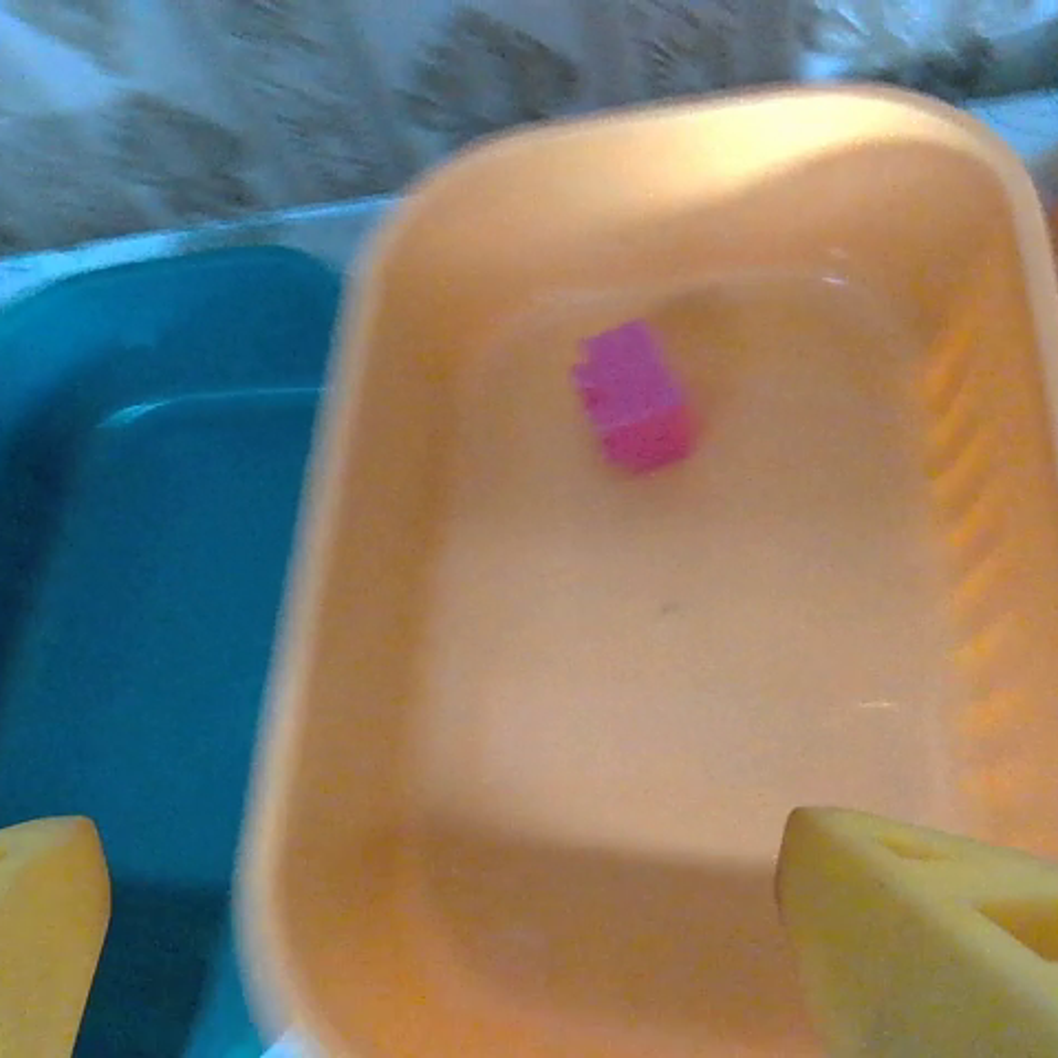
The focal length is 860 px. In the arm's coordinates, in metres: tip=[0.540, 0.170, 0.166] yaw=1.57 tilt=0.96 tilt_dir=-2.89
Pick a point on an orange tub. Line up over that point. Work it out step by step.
Orange tub: at (298, 728)
Spot straight below the gripper: (637, 915)
Gap right in the image ≈ -0.062 m
Gap up in the image ≈ 0.039 m
Image right, in the arm's axes = (cos(yaw), sin(yaw)) = (cos(1.57), sin(1.57)) = (0.001, 1.000)
Image up, in the arm's axes = (-sin(yaw), cos(yaw)) = (-1.000, 0.001)
Move = gap right · image right + gap up · image up = -0.062 · (0.001, 1.000) + 0.039 · (-1.000, 0.001) = (-0.039, -0.062) m
Goal = tip + move = (0.540, 0.170) + (-0.039, -0.062) = (0.501, 0.108) m
Length of the move = √((-0.039)² + (-0.062)²) = 0.073 m
Already lined up (within 0.02 m)? 0.073 ≥ 0.02, so no
